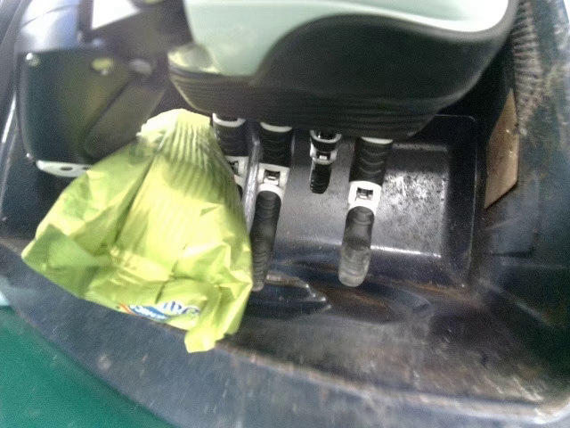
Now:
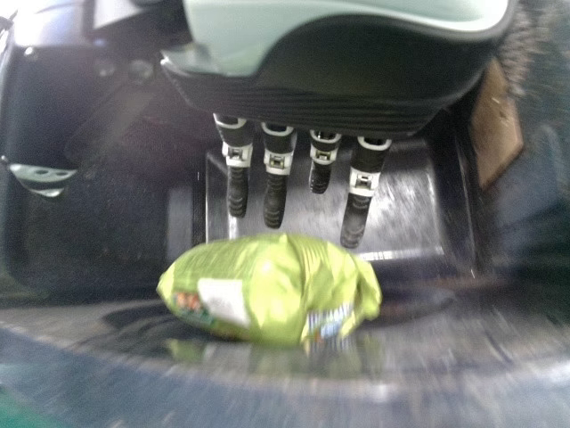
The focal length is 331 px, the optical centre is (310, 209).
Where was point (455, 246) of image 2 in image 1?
[453, 256]
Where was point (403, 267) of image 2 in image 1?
[399, 266]
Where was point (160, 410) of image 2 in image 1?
[140, 350]
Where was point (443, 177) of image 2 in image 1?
[457, 187]
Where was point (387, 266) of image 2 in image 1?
[385, 261]
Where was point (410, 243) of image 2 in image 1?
[411, 244]
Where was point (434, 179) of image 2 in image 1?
[447, 187]
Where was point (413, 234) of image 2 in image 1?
[417, 236]
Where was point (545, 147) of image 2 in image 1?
[531, 193]
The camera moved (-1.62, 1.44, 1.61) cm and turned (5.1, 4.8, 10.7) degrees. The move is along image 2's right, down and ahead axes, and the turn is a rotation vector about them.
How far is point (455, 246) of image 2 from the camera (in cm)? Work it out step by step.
In image 1: (453, 256)
Lens distortion: too large to triangulate
Estimated depth ≈ 31.7 cm
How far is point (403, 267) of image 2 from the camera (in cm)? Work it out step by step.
In image 1: (399, 266)
Lens distortion: small
Without the rotation = (399, 266) rotated by (-5.1, -4.8, -10.7) degrees = (383, 280)
Parallax in x = 383 - 403 = -20 px
Pixels from centre = 383 - 310 = 73 px
Depth = (focal length · move right - pixels from centre · move ahead) / parallax = (331 · (-1.62) - 73 · 1.61) / (-20) = (-536.22 - 117.53) / (-20) = -653.75 / (-20) = 32.7 cm
